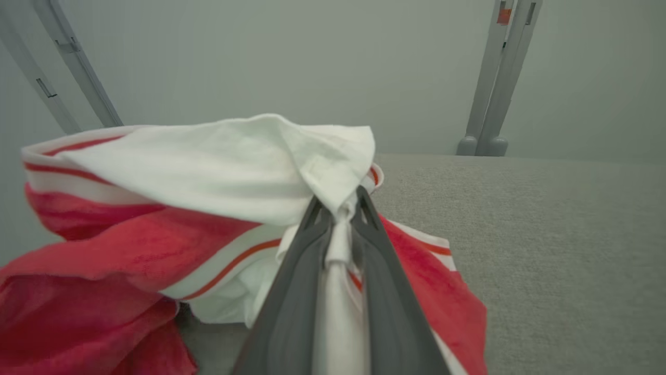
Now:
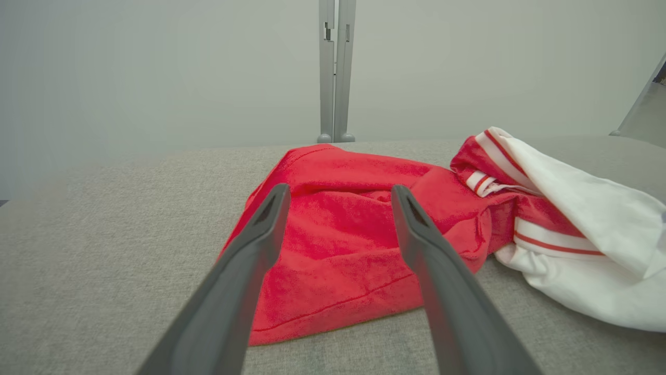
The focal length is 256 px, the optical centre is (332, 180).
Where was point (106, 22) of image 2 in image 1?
[258, 15]
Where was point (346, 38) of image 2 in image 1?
[527, 20]
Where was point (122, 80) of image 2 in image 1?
[265, 74]
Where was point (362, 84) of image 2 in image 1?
[531, 80]
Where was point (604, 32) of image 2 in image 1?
out of view
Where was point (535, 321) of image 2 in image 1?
out of view
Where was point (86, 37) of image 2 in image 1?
[238, 31]
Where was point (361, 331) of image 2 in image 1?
out of view
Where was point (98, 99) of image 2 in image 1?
[241, 92]
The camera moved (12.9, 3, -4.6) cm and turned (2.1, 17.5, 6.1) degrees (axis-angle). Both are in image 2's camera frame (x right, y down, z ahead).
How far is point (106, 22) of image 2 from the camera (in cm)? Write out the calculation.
Match in image 1: (258, 15)
Lens distortion: too large to triangulate
Depth ≈ 49.1 cm
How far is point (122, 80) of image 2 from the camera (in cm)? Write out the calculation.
Match in image 1: (265, 74)
Lens distortion: too large to triangulate
Depth ≈ 55.6 cm
